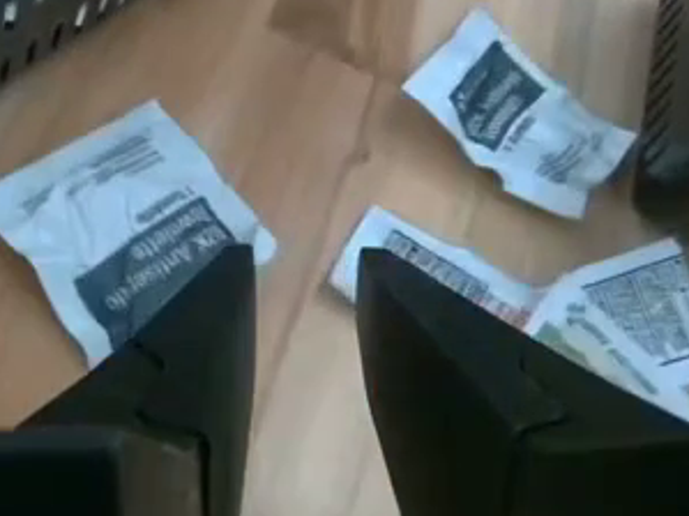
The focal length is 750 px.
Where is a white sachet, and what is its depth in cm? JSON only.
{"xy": [116, 226], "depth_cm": 15.5}
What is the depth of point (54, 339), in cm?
14.9
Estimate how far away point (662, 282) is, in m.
0.168
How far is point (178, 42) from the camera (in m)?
0.188
